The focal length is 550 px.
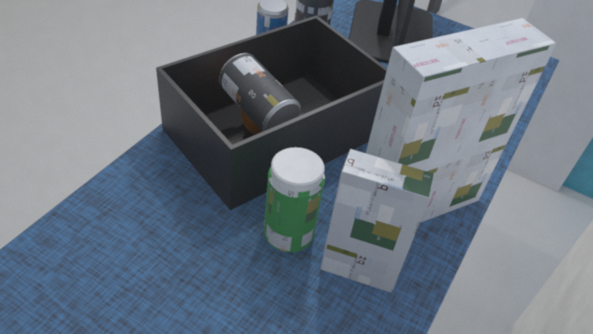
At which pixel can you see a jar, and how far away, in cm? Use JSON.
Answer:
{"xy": [293, 199], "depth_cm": 65.8}

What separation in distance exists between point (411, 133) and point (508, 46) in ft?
0.483

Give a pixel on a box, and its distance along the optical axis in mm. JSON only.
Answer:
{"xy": [457, 105], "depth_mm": 635}

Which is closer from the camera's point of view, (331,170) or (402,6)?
(331,170)

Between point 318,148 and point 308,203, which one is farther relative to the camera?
point 318,148

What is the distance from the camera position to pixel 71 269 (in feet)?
2.271

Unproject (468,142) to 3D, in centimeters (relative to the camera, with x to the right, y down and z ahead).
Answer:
(22.0, -3.1, 70.5)

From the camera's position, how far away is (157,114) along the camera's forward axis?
2228 millimetres

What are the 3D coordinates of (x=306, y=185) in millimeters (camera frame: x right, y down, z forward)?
(12, 21, 647)

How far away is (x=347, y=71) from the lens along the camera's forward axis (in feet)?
3.036

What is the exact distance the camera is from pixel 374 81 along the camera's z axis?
2.888 feet

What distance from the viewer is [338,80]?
954mm

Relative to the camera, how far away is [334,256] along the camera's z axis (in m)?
0.698

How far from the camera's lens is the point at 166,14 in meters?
2.748

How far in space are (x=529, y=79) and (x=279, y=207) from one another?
339mm

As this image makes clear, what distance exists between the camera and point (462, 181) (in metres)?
0.773

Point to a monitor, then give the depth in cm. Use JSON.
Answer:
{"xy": [383, 30], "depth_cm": 111.8}

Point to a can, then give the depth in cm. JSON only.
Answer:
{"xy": [257, 92], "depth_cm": 76.8}

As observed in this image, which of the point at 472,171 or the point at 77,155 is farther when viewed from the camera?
the point at 77,155

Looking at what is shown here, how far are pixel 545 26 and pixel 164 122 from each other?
1424 mm

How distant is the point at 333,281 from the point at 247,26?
221.2 cm
